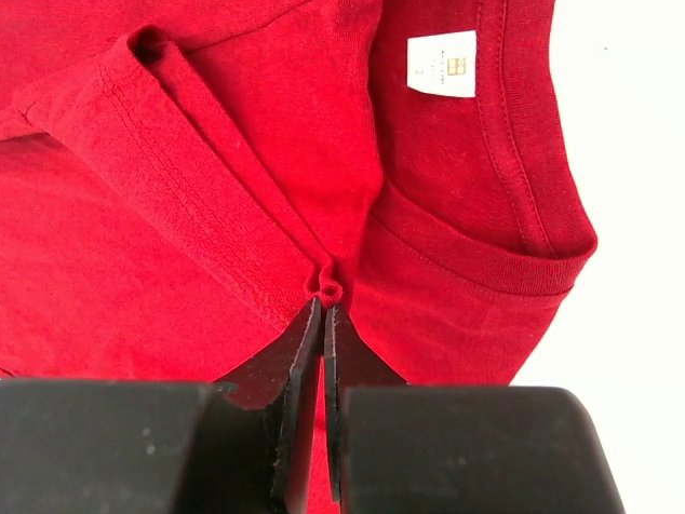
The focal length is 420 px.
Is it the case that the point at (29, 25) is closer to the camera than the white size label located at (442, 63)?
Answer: no
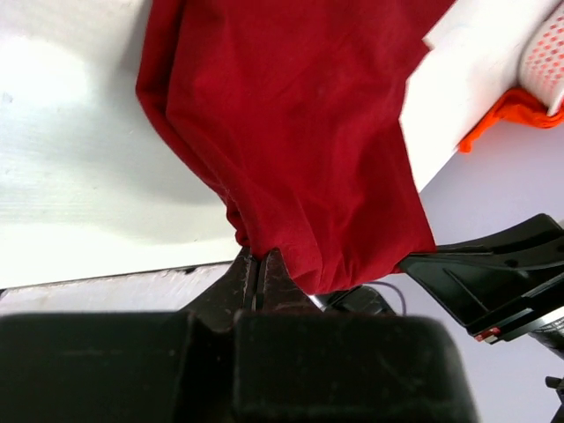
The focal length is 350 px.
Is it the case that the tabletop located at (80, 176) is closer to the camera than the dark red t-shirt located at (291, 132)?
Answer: yes
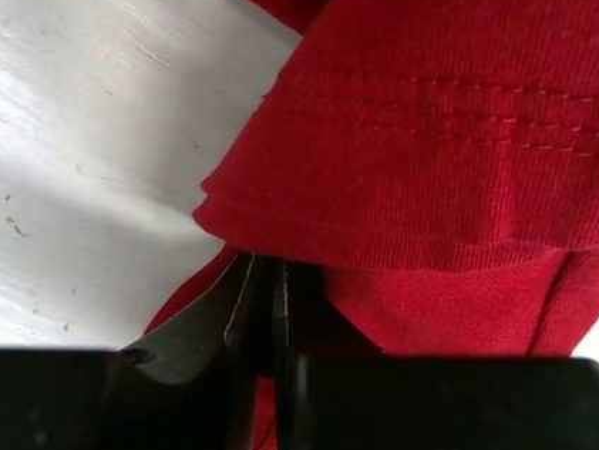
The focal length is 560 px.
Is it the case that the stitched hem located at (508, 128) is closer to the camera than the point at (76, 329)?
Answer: yes
